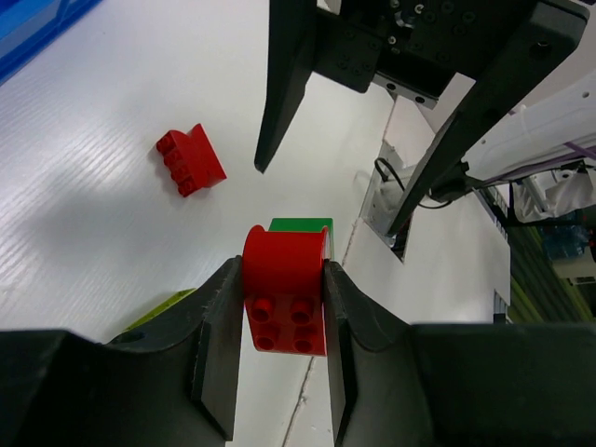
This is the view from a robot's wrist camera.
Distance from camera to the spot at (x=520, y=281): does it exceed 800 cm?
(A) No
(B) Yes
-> (A) No
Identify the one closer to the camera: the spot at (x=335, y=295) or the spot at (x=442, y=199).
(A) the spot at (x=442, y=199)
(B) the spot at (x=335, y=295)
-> (B) the spot at (x=335, y=295)
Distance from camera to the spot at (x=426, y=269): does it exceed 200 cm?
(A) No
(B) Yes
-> (A) No
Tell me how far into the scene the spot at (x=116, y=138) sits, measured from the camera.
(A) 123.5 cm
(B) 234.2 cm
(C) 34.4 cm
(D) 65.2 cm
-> (C) 34.4 cm
